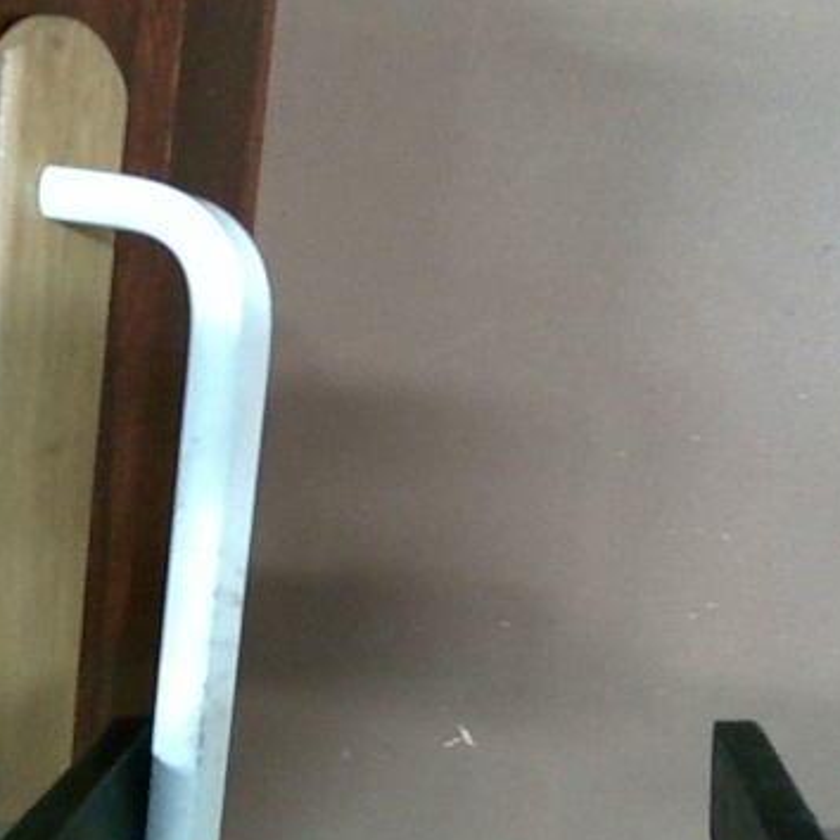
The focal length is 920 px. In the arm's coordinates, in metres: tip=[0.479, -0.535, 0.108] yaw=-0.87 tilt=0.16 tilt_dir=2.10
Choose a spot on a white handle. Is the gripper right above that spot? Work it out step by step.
White handle: at (210, 243)
Going straight down, the gripper lands at: (525, 598)
Offset right in the picture: about -0.025 m
Offset up in the picture: about 0.090 m
Picture right, in the arm's axes = (cos(yaw), sin(yaw)) = (cos(-0.87), sin(-0.87)) = (0.645, -0.764)
Picture up, in the arm's axes = (-sin(yaw), cos(yaw)) = (0.764, 0.645)
Move = offset right * picture right + offset up * picture up = -0.025 * (0.645, -0.764) + 0.090 * (0.764, 0.645) = (0.053, 0.077) m
Target = tip + move = (0.479, -0.535) + (0.053, 0.077) = (0.532, -0.458) m
Length of the move = sqrt(0.053^2 + 0.077^2) = 0.093 m
Lined up (within 0.02 m)? 0.093 >= 0.02, so no
